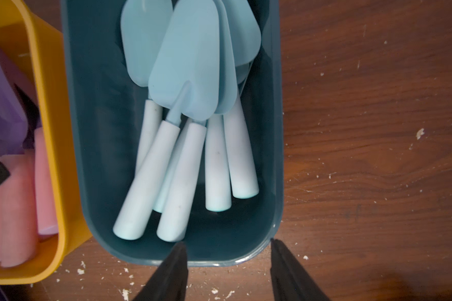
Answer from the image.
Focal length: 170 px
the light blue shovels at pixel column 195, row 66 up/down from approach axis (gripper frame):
up by 0.084 meters
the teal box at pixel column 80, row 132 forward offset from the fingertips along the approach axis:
0.068 meters
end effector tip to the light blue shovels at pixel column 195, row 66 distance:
0.134 meters
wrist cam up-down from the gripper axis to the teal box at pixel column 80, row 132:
up by 0.039 meters
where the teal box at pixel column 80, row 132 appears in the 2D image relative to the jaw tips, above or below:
above
